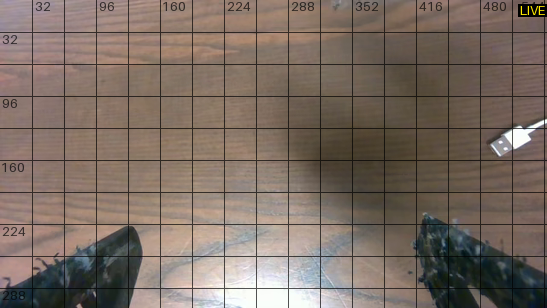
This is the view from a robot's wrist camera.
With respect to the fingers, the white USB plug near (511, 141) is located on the right.
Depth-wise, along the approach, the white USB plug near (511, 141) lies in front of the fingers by 5 inches.
